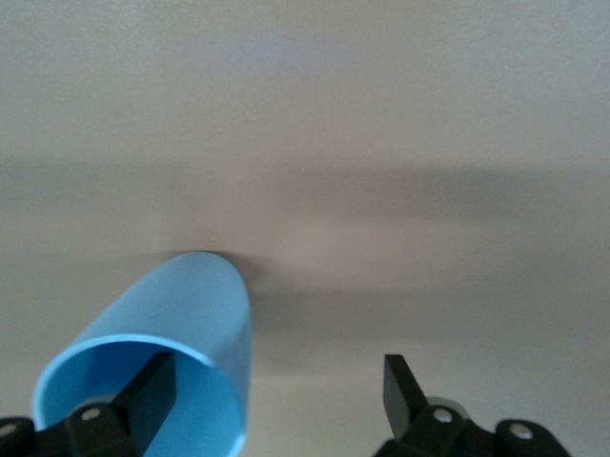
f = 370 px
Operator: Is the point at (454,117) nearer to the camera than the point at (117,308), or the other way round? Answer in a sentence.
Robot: The point at (117,308) and the point at (454,117) differ in depth, and the closer of them is the point at (117,308).
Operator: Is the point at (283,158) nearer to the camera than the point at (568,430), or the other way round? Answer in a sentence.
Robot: The point at (568,430) and the point at (283,158) differ in depth, and the closer of them is the point at (283,158).
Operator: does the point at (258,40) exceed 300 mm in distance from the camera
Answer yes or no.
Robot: No.
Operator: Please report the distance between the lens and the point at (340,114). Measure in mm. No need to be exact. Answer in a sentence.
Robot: Relative to the camera, the point at (340,114) sits at a depth of 201 mm.
